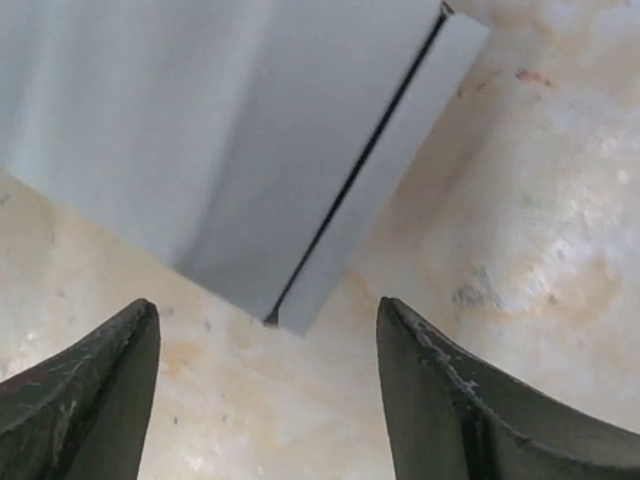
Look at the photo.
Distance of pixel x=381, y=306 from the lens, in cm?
Roughly 15.2 cm.

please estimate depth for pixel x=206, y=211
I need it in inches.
I'd say 5.6 in.

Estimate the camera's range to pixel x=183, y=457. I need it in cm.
Around 19.7 cm.

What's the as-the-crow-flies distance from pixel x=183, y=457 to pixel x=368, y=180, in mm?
It comes to 116 mm.

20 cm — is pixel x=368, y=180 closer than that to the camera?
yep

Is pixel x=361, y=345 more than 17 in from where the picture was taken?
nope

